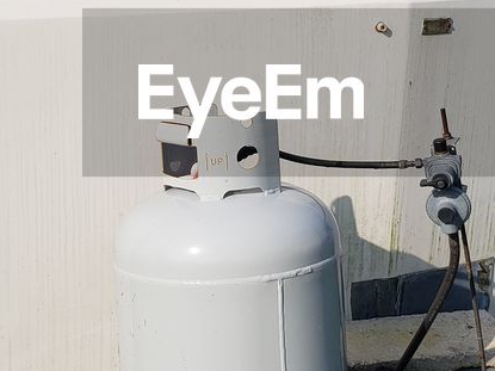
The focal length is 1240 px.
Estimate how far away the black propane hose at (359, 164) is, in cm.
317.2
